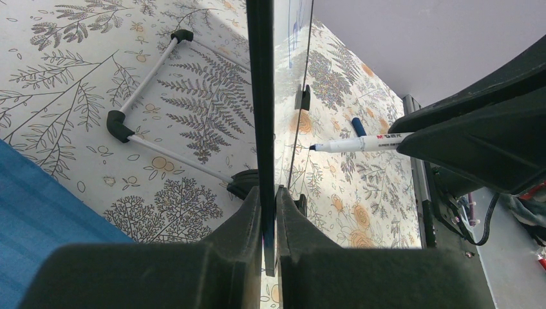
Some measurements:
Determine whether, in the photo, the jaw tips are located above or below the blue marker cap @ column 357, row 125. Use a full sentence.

In the photo, the jaw tips are below the blue marker cap @ column 357, row 125.

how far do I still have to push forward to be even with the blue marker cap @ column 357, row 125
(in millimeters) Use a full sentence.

For the fingertips to be even with the blue marker cap @ column 357, row 125, the arm must advance 239 millimeters.

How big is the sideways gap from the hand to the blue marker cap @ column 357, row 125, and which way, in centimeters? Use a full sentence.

To line the gripper up with the blue marker cap @ column 357, row 125, it needs to move 13.3 centimeters right.

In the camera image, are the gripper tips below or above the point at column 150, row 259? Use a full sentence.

The gripper tips appear above the point at column 150, row 259 in the camera image.

